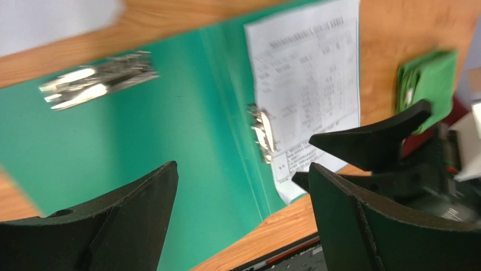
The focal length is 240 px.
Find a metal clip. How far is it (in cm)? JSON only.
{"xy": [96, 81], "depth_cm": 24.6}
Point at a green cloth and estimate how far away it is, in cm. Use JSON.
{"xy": [426, 74], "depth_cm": 46.1}
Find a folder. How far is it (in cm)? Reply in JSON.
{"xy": [79, 149], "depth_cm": 25.7}
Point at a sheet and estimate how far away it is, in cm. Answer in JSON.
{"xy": [303, 45], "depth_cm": 35.4}
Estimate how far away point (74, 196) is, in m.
0.268
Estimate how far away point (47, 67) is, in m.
0.224
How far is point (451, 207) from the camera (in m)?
0.189
